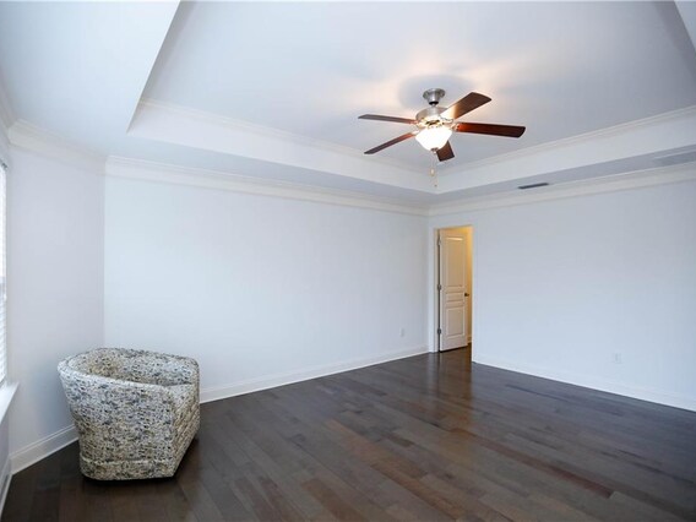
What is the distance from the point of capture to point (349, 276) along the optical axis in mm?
5498

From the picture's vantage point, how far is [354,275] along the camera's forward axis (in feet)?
18.2

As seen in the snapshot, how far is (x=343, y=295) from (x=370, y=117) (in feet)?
10.7

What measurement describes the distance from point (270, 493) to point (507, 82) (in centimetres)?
334

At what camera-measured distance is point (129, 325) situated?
3667 millimetres

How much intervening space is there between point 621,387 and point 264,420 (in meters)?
4.14

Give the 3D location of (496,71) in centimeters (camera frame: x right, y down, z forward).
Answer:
(104, -132, 262)

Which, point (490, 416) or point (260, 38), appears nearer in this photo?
point (260, 38)

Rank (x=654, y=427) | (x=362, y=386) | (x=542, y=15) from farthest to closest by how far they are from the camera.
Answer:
1. (x=362, y=386)
2. (x=654, y=427)
3. (x=542, y=15)

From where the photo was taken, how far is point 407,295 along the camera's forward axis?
6.29 metres

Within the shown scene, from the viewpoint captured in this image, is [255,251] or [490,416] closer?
[490,416]

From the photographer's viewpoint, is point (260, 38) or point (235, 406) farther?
point (235, 406)

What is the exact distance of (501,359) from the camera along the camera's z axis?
221 inches

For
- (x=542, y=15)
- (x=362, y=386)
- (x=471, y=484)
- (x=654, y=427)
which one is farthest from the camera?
(x=362, y=386)

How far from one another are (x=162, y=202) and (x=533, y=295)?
193 inches

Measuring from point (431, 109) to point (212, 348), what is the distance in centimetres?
334

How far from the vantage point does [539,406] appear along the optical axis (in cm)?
407

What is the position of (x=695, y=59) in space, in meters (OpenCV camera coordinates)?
(2.25, -1.31, 2.46)

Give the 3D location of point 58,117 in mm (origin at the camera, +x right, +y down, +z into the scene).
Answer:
(-2083, -1035, 2630)

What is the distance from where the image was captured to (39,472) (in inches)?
105

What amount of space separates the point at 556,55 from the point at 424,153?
203cm

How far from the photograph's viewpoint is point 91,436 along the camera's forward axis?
2.51m

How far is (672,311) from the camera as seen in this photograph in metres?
4.14
